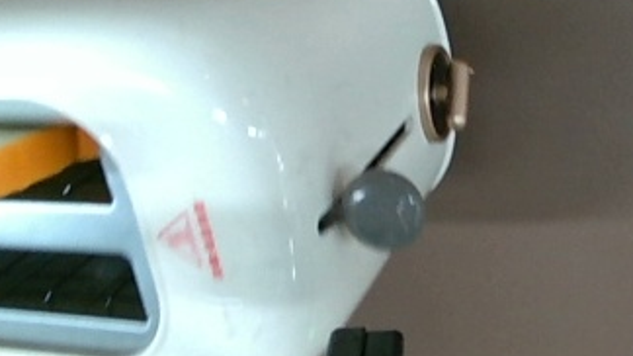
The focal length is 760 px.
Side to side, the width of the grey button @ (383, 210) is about 23 mm.
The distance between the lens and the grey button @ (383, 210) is 206 mm.
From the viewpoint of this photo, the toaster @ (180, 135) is 199 mm away.
